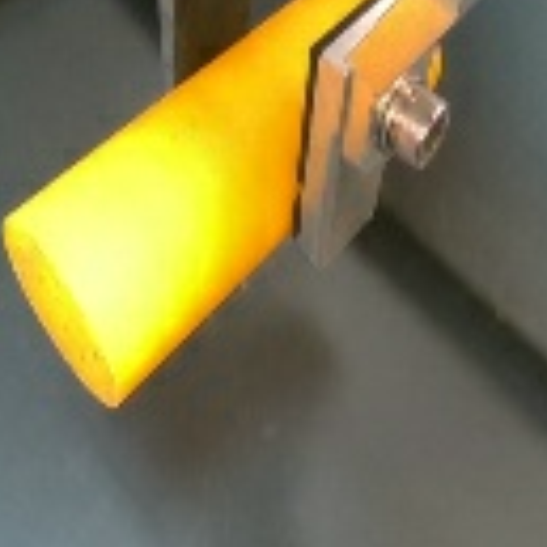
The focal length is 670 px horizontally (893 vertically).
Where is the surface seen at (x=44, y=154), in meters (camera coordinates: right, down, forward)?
(-0.075, -0.029, 0.213)

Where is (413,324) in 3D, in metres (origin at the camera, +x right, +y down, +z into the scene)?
(0.041, 0.011, 0.199)

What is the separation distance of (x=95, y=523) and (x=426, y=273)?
11.2cm

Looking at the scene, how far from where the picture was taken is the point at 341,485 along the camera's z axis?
0.172 meters

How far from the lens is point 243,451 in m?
0.173

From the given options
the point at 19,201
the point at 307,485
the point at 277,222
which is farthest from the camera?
the point at 19,201

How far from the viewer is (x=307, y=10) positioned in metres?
0.161

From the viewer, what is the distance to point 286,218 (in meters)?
0.145

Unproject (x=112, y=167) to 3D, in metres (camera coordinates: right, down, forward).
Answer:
(-0.032, -0.016, 0.130)

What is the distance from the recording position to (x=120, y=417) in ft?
0.569

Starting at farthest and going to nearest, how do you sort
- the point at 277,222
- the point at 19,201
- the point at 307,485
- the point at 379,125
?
the point at 19,201, the point at 307,485, the point at 277,222, the point at 379,125

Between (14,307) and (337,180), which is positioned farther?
(14,307)

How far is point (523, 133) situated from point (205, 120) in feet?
0.321

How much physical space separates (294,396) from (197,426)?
0.090 feet

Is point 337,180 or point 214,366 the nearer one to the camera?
point 337,180

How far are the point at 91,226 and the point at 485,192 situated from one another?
117 mm

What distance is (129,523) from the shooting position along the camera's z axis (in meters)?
0.160

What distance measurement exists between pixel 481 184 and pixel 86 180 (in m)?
0.114

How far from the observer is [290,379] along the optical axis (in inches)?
7.30

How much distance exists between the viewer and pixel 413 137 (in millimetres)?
119

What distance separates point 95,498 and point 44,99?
0.113 m

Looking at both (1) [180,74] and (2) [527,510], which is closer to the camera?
(1) [180,74]

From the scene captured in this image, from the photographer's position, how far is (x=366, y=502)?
0.171 meters
